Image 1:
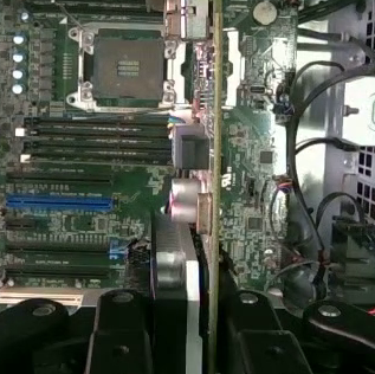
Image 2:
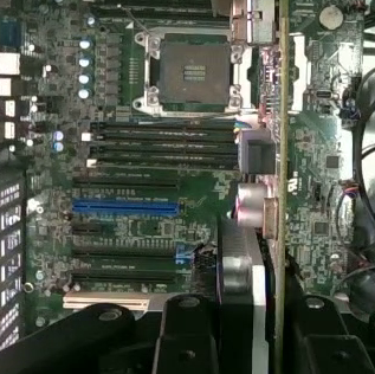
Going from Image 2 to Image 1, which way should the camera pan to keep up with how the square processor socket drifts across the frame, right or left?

left

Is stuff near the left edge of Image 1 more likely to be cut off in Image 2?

no

